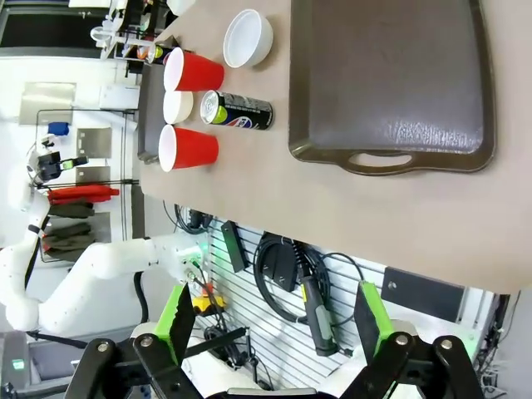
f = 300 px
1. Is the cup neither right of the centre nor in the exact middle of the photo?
yes
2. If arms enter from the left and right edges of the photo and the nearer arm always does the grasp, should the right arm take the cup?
no
